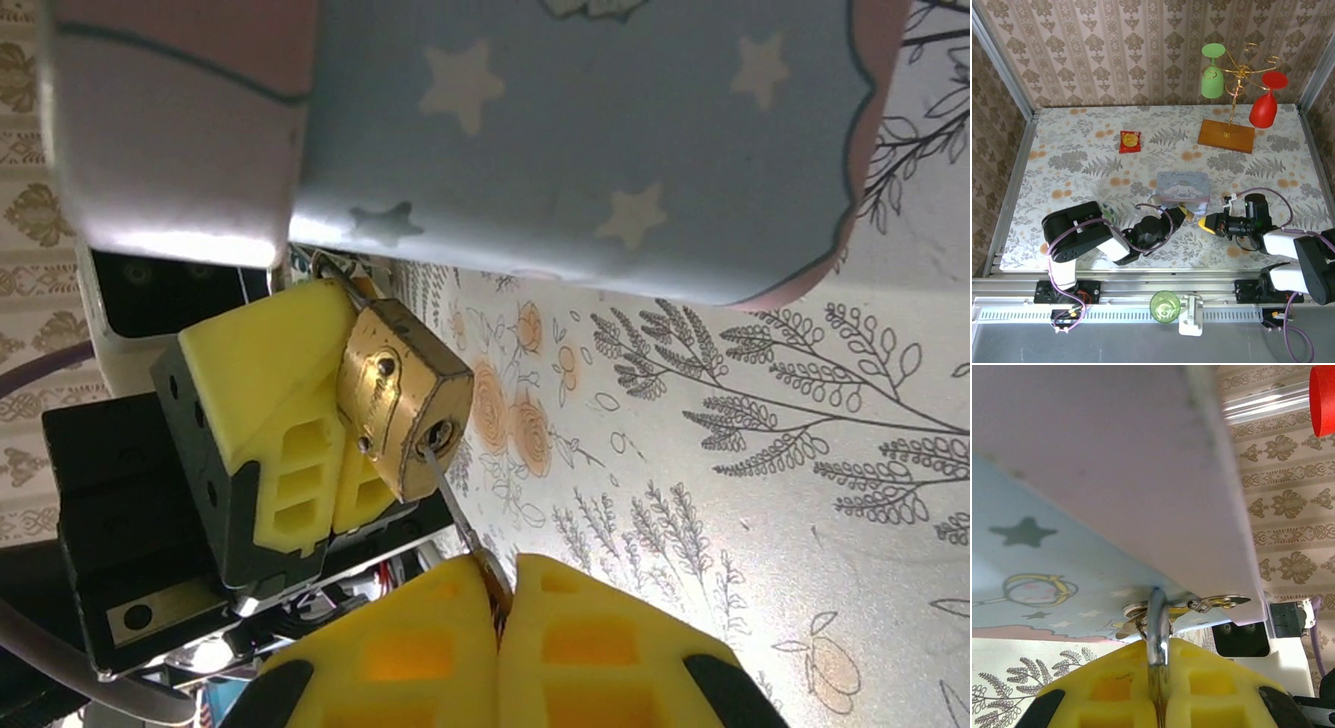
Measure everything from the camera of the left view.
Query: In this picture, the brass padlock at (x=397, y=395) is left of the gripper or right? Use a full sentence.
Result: For alignment with the brass padlock at (x=397, y=395), the direction of travel is left.
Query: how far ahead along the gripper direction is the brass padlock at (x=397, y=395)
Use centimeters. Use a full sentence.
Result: Projected onto the approach axis, the distance from the fingertips to the brass padlock at (x=397, y=395) comes to 2.3 centimeters.
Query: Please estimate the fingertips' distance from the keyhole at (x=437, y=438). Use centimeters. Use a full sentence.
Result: The Euclidean distance from the gripper fingertips to the keyhole at (x=437, y=438) is 2.9 centimeters.
